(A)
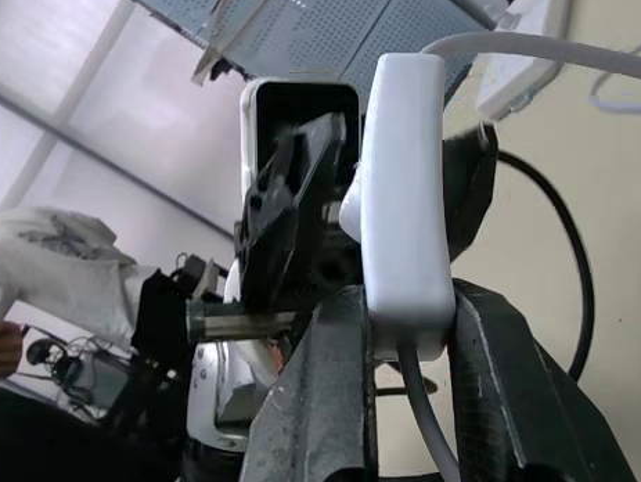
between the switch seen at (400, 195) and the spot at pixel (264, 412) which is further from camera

the switch seen at (400, 195)

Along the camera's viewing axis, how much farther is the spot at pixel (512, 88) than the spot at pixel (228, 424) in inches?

roughly 7.8in

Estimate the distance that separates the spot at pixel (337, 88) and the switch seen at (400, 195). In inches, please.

roughly 5.0in

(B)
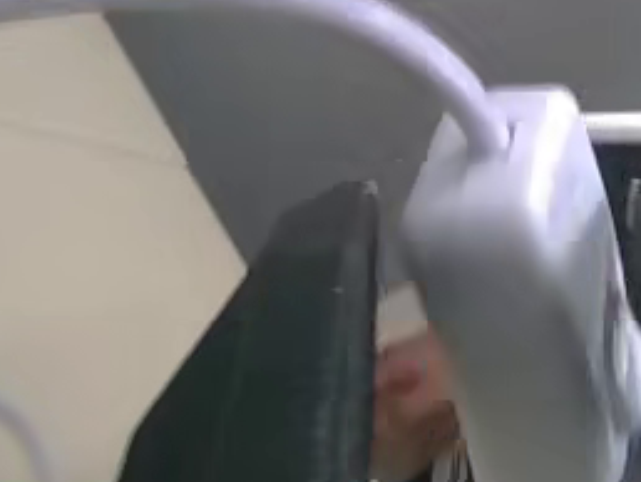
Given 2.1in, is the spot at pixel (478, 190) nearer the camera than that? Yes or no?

no

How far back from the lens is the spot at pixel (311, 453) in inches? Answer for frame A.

roughly 2.4in

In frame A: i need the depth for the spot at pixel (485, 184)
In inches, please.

roughly 5.0in

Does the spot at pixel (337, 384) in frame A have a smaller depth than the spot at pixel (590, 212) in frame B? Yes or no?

yes

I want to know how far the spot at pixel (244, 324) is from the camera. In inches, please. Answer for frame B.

roughly 2.9in

